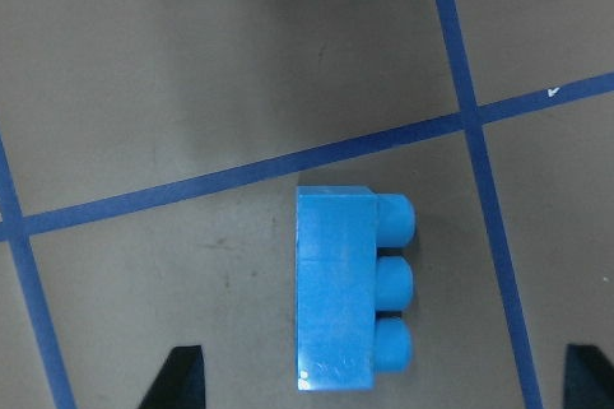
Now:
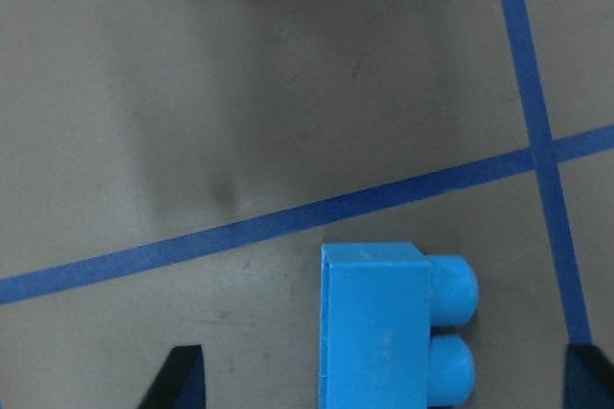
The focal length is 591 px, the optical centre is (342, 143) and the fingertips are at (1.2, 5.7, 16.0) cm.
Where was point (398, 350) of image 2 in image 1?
[351, 262]
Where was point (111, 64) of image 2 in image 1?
[133, 46]
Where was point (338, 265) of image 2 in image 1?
[305, 196]
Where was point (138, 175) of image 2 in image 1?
[154, 131]
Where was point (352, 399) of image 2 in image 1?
[317, 300]
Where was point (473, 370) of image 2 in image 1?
[412, 281]
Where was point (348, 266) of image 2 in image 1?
[312, 197]
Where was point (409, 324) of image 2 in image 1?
[360, 243]
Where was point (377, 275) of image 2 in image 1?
[334, 204]
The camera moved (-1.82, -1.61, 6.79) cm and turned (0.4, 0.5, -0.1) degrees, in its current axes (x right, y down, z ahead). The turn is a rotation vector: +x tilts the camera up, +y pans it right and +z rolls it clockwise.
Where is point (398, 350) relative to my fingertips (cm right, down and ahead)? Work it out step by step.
Match in image 1: (351, 262)
Lens distortion: small
Corrected for the turn = (351, 262) rotated by (-0.4, -0.5, 0.1) degrees = (346, 266)
Disparity in y = 266 - 350 = -84 px
Pixels from centre = 266 - 143 = 123 px
Depth = (focal length * move down - pixels from centre * move ahead) / disparity = (591 * (-1.61) - 123 * 6.79) / (-84) = (-951.51 - 835.17) / (-84) = -1786.68 / (-84) = 21.3 cm
Right of the camera = (x - centre x) * depth / focal length = (398 - 342) * 21.3 / 591 = 2.0 cm
Down from the camera = (y - centre y) * depth / focal length = (350 - 143) * 21.3 / 591 = 7.5 cm
From the fingertips = (right, down, depth) - fingertips = (2.0, 7.5, 21.3) - (1.2, 5.7, 16.0) = (0.8, 1.8, 5.3) cm
Is that point where the fingertips would close? no
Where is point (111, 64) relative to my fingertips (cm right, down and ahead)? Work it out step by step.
Match in image 1: (133, 46)
Lens distortion: small
Corrected for the turn = (133, 46) rotated by (-0.4, -0.5, 0.1) degrees = (128, 50)
Disparity in x = 128 - 111 = 17 px
Pixels from centre = 128 - 342 = -214 px
Depth = (focal length * move right - pixels from centre * move ahead) / disparity = (591 * (-1.82) - (-214) * 6.79) / 17 = (-1075.62 - (-1453.06)) / 17 = 377.44 / 17 = 22.2 cm
Right of the camera = (x - centre x) * depth / focal length = (111 - 342) * 22.2 / 591 = -8.7 cm
Down from the camera = (y - centre y) * depth / focal length = (64 - 143) * 22.2 / 591 = -3.0 cm
From the fingertips = (right, down, depth) - fingertips = (-8.7, -3.0, 22.2) - (1.2, 5.7, 16.0) = (-9.9, -8.7, 6.2) cm
Is that point where the fingertips would close? no
